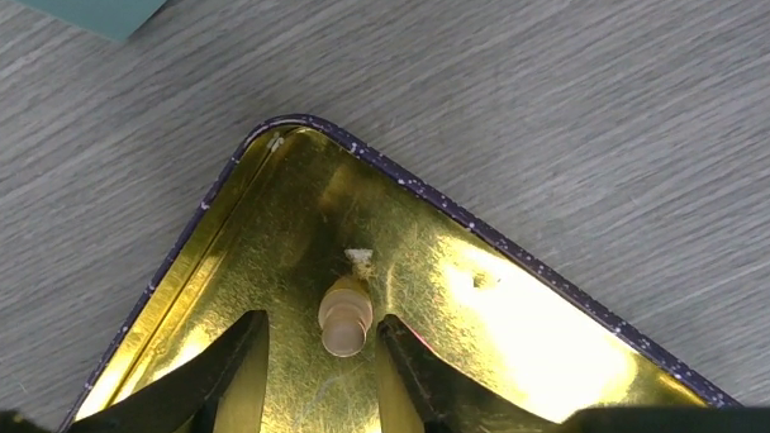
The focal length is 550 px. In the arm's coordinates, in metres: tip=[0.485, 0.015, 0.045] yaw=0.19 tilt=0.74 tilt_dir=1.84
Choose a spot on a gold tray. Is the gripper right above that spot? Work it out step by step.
Gold tray: at (521, 309)
Spot straight below the gripper: (317, 324)
Error right in the picture: about 0.061 m
Error up in the picture: about -0.001 m
Picture right, in the arm's axes = (cos(yaw), sin(yaw)) = (cos(0.19), sin(0.19)) = (0.982, 0.189)
Picture up, in the arm's axes = (-sin(yaw), cos(yaw)) = (-0.189, 0.982)
Move = error right * picture right + error up * picture up = 0.061 * (0.982, 0.189) + (-0.001) * (-0.189, 0.982) = (0.060, 0.011) m
New position = tip + move = (0.485, 0.015) + (0.060, 0.011) = (0.545, 0.026) m
Length of the move = sqrt(0.060^2 + 0.011^2) = 0.061 m
Lined up (within 0.02 m)? 0.061 >= 0.02, so no
